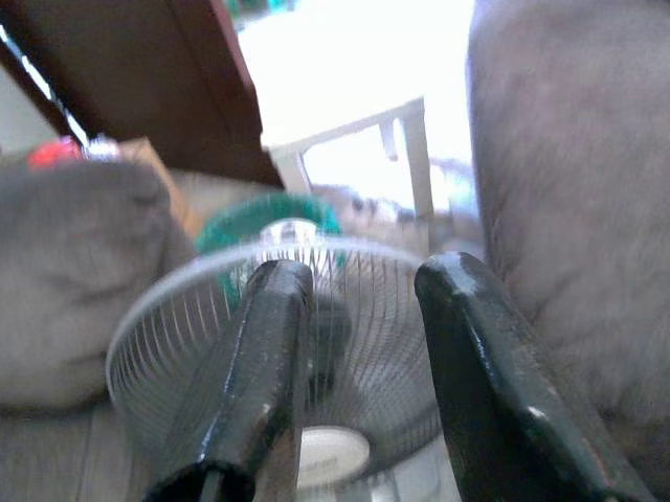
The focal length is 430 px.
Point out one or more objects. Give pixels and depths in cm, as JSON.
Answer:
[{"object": "green basket", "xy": [263, 214], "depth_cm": 88.4}, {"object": "standing fan", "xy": [273, 346], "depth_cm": 6.4}]

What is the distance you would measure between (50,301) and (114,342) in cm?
9.1

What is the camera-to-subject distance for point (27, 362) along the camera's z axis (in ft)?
1.219

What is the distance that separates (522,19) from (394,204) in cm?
65.4

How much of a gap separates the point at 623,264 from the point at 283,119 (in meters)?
0.764

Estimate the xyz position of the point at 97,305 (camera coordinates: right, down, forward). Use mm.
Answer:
(-223, 51, 393)

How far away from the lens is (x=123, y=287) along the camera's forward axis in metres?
0.413

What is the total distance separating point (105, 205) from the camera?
17.01 inches

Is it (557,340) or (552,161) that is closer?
(557,340)

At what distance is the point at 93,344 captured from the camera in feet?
1.261

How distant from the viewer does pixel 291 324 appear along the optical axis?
7.0 cm

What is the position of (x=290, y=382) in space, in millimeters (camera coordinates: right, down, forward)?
(-7, 19, 61)

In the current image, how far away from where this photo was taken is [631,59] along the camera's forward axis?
14.24 inches

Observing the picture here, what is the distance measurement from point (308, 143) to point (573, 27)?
1.771 feet

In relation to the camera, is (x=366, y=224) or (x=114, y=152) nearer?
(x=114, y=152)

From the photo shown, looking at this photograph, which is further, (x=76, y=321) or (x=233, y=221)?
(x=233, y=221)

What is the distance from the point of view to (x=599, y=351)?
0.226 meters

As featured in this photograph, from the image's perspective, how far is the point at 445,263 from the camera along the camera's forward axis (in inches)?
3.72
